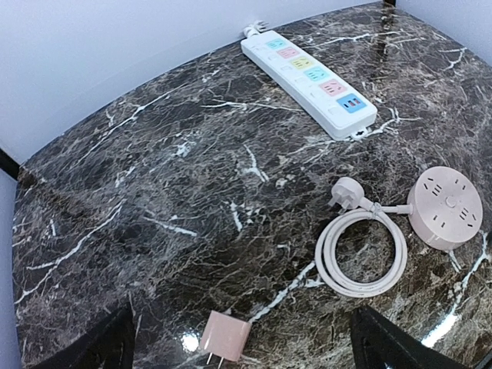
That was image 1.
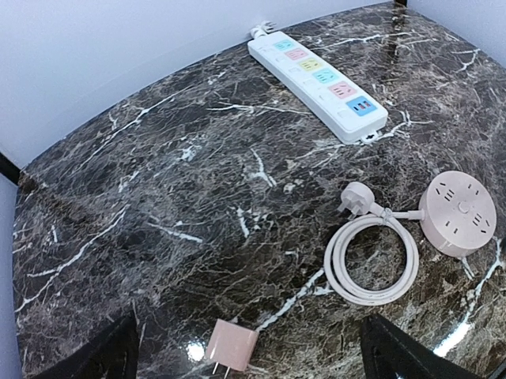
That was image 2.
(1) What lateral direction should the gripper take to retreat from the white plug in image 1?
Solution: left
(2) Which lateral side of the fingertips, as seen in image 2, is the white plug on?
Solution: right
